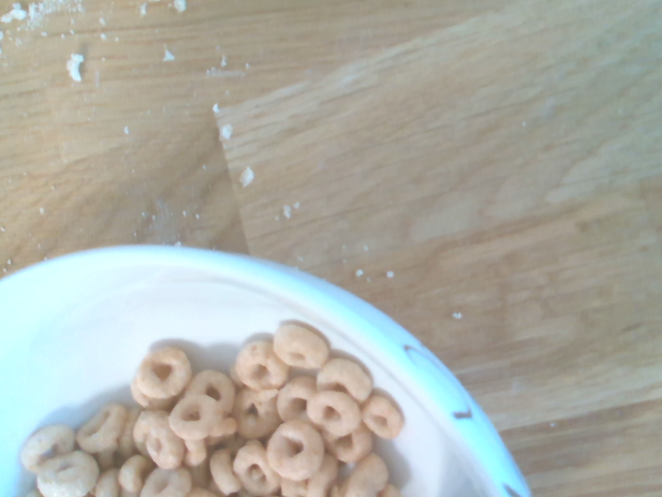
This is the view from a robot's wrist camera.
> How much distance separates the camera from the cereal near (248, 418)?
16.3 centimeters
> Estimate how far from the lens pixel (215, 456) is.
16.1 centimeters
> What's the z-distance of pixel (205, 207) from the camera?
18.0 centimeters
> Estimate the distance that separates pixel (387, 396) and the cereal near (248, 418).
3.6 centimeters
> Estimate the camera's range to pixel (628, 173).
15.2 centimeters
> Estimate how far from the lens pixel (131, 355) is.
16.7 centimeters
> What's the distance to pixel (387, 396) from the camera position?
15.2 centimeters
